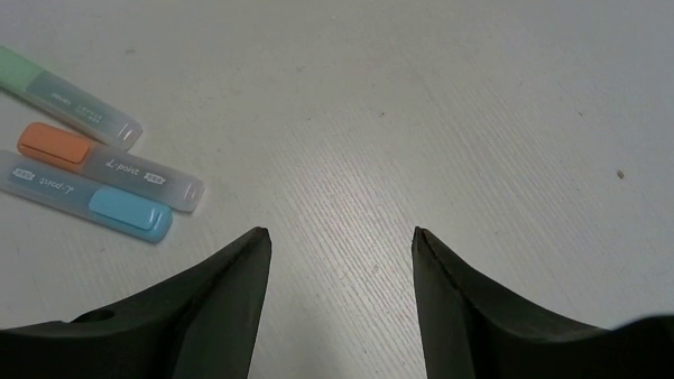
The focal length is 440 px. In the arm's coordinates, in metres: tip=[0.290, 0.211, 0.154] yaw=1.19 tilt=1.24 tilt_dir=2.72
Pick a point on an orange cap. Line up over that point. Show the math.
Orange cap: pixel (51, 145)
Going straight down, the gripper lands at: (321, 291)
Error right in the image ≈ -0.173 m
Error up in the image ≈ 0.084 m
Image right, in the arm's axes = (cos(yaw), sin(yaw)) = (cos(1.19), sin(1.19)) = (0.372, 0.928)
Image up, in the arm's axes = (-sin(yaw), cos(yaw)) = (-0.928, 0.372)
Move = error right × image right + error up × image up = -0.173 × (0.372, 0.928) + 0.084 × (-0.928, 0.372) = (-0.142, -0.129) m
New position = tip + move = (0.290, 0.211) + (-0.142, -0.129) = (0.148, 0.082) m
Length of the move = √((-0.142)² + (-0.129)²) = 0.192 m
Already lined up (within 0.02 m)? 0.192 ≥ 0.02, so no
